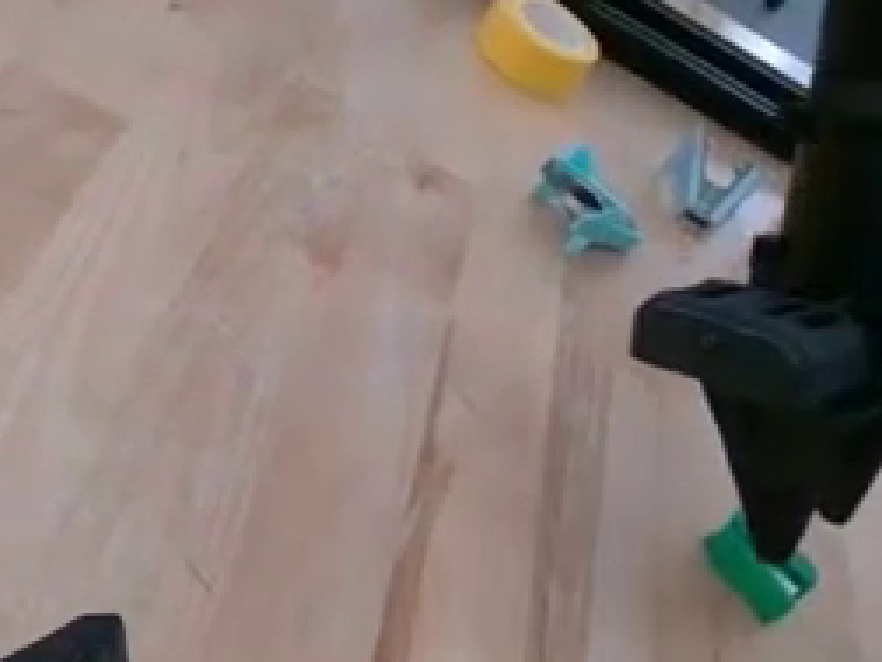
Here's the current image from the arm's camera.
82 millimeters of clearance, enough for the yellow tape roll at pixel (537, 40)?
Yes
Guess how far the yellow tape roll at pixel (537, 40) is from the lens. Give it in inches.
22.5
